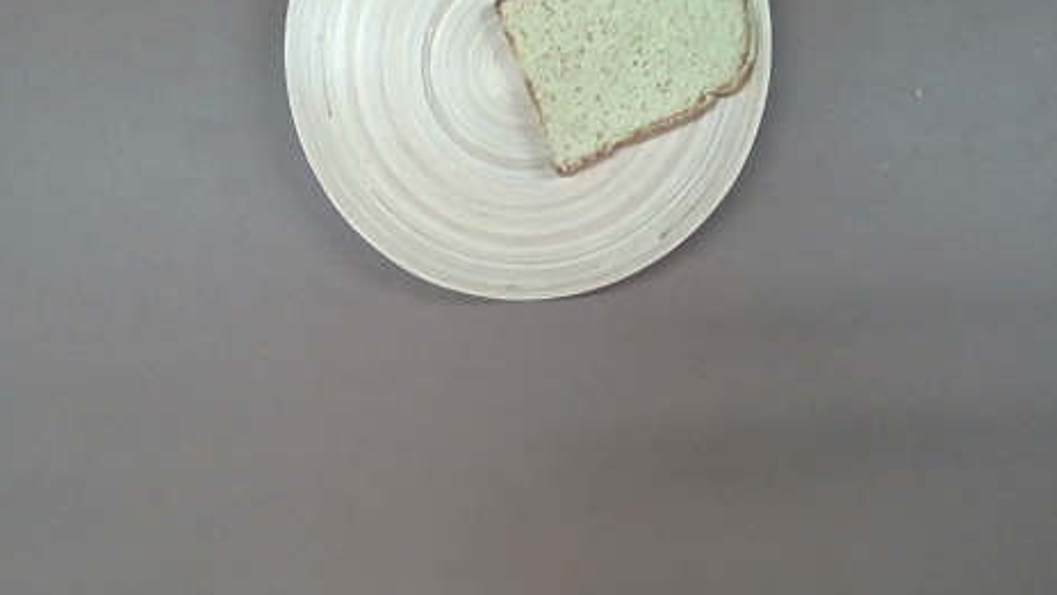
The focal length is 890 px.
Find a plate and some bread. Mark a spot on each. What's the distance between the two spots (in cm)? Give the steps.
Plate: pixel (424, 144), depth ~ 58.4 cm
Bread: pixel (627, 46), depth ~ 54.7 cm
Difference across the image ~ 13.9 cm
Depth difference = 58.4 - 54.7 = 3.7 cm
Total distance = sqrt(difference across the image**2 + depth difference**2) = sqrt(13.9**2 + 3.7**2) = 14.4 cm
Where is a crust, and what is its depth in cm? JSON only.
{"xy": [732, 87], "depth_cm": 53.7}
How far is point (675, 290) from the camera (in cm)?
61.2
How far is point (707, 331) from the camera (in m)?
0.62
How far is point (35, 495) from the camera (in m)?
0.64
